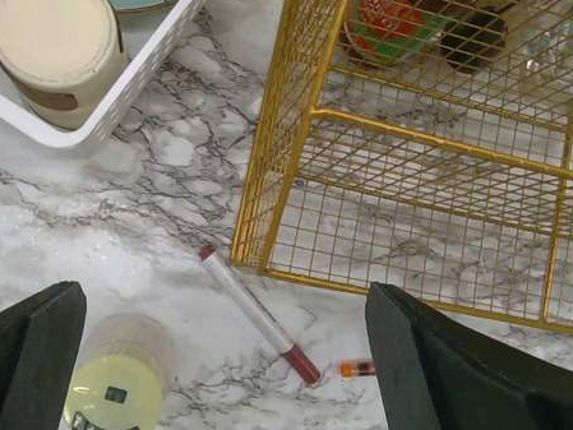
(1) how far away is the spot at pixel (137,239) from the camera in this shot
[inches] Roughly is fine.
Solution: 13 inches
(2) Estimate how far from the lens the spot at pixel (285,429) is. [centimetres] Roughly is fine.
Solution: 35 centimetres
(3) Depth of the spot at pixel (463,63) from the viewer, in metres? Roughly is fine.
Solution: 0.36 metres
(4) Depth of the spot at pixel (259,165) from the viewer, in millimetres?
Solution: 328 millimetres
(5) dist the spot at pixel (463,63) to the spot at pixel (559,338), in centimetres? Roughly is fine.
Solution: 23 centimetres
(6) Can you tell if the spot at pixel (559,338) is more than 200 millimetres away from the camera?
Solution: Yep
